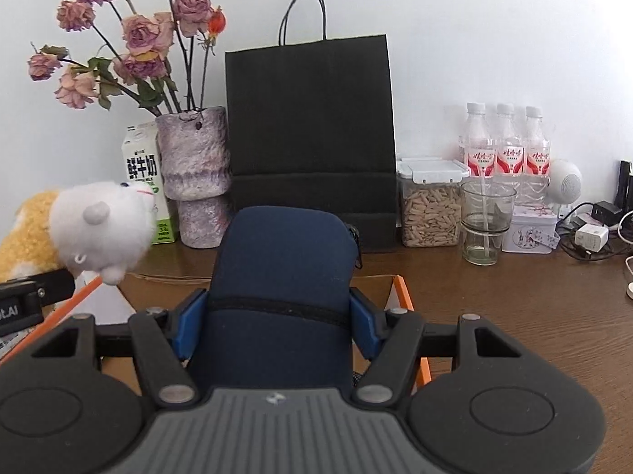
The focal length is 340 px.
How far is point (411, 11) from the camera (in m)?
0.48
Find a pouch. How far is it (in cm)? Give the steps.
Location: (281, 282)
Endpoints: (207, 297), (349, 303)
Apparent span = sqrt((349 - 207)^2 + (303 - 297)^2) = 142 px
Actual span: about 5.1 cm
Depth = focal length * actual span / apparent span = 340 * 5.1 / 142 = 12.2 cm
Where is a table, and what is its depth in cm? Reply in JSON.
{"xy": [526, 309], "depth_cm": 31.1}
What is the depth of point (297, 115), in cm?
49.1
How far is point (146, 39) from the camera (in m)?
0.40
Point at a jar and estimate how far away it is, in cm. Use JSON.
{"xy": [431, 205], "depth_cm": 48.0}
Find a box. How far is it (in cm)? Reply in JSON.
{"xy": [406, 296], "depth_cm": 26.7}
